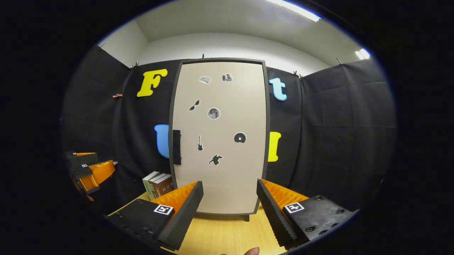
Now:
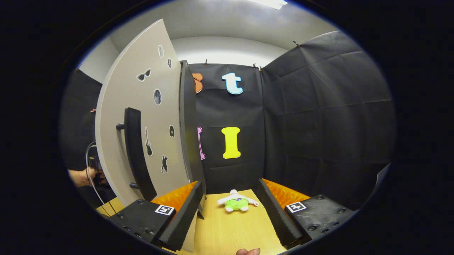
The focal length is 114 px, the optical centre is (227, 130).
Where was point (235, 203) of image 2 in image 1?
hidden
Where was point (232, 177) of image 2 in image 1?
hidden
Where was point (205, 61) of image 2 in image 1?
hidden
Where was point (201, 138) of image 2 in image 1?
hidden
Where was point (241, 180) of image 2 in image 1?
hidden
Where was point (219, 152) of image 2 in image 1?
hidden
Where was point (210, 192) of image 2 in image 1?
hidden
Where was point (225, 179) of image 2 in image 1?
hidden
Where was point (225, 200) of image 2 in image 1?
hidden
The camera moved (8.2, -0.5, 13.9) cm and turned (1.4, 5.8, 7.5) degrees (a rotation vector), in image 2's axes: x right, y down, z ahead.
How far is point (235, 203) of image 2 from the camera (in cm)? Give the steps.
In image 1: hidden, so can't triangulate
Depth ≈ 45.9 cm
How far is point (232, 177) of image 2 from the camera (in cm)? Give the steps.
In image 1: hidden, so can't triangulate
Depth ≈ 91.9 cm
